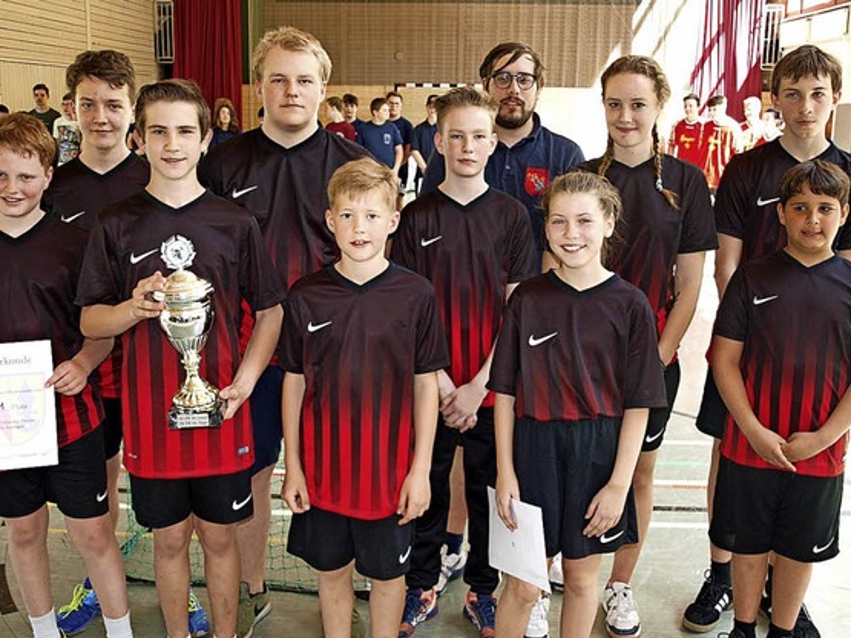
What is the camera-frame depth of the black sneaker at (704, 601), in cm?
369.3
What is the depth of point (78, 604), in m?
3.681
